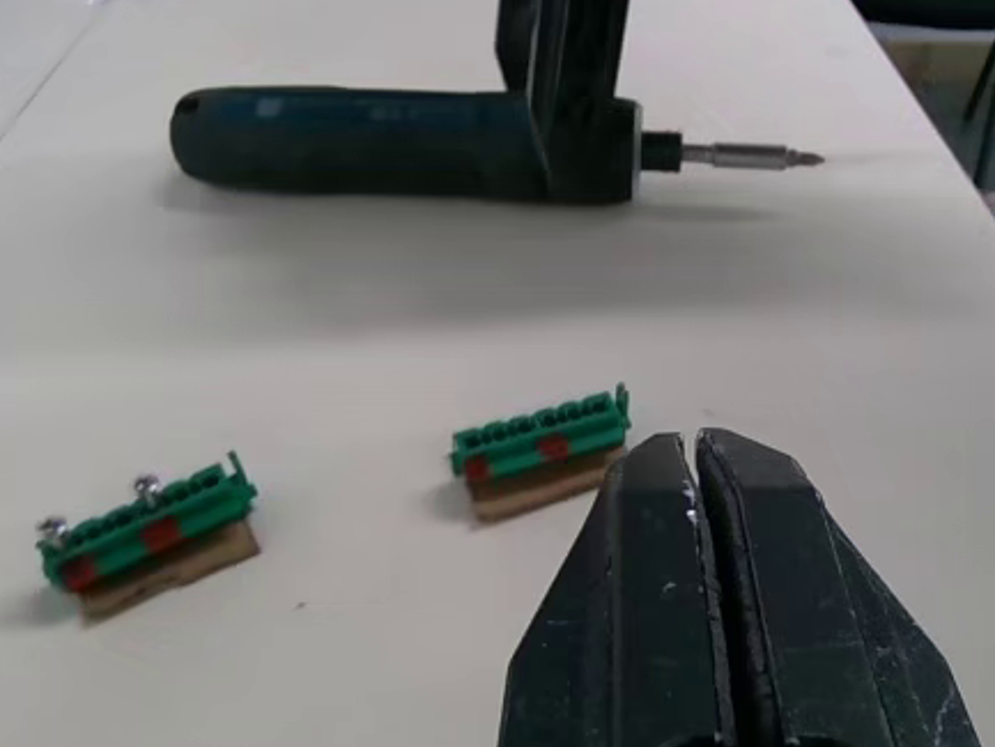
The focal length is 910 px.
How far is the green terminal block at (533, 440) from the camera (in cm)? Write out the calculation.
Physical span ≈ 4.9 cm
Edges: (451, 464), (627, 413)
Apparent span = √((627 - 451)² + (464 - 413)²) = 183 px
Distance = focal length · physical span / apparent span = 910 · 4.9 / 183 = 24.4 cm
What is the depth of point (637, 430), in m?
0.257
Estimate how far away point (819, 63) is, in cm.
44.4
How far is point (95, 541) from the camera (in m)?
0.206
